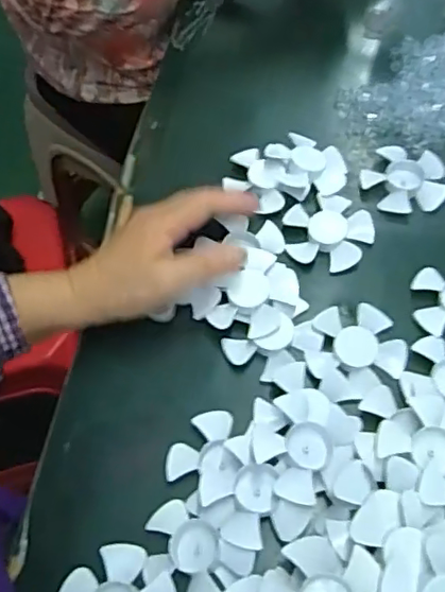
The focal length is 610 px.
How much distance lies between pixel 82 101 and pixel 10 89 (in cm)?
125.9

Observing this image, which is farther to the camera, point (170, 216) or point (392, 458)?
point (170, 216)

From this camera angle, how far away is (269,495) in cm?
38.6

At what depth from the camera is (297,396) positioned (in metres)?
0.413

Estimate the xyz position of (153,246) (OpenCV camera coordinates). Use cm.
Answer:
(-4.7, -3.3, 42.6)

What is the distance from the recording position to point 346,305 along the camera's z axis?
465mm

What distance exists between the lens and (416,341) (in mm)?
440

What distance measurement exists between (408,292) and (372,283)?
1.11 inches

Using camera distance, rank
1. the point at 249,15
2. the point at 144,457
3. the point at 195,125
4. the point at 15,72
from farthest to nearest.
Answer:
the point at 15,72
the point at 249,15
the point at 195,125
the point at 144,457

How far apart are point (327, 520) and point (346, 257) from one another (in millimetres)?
203

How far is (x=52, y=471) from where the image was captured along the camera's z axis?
41.9 centimetres

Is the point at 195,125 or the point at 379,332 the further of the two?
the point at 195,125

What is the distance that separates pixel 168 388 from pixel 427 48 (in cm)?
41.7

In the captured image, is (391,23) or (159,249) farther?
(391,23)

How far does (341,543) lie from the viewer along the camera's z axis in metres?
0.367

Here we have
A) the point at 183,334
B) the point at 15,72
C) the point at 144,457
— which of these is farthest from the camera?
the point at 15,72

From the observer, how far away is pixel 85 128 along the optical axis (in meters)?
0.840

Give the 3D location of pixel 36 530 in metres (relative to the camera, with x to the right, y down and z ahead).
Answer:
(-0.121, 0.155, 0.402)

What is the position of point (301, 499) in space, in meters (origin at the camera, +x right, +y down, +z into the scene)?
(0.049, 0.126, 0.375)

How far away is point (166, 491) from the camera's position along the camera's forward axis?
1.326ft

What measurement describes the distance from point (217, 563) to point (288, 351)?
0.153 meters

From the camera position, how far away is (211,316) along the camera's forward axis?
45.0 cm

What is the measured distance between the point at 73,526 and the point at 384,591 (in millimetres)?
197
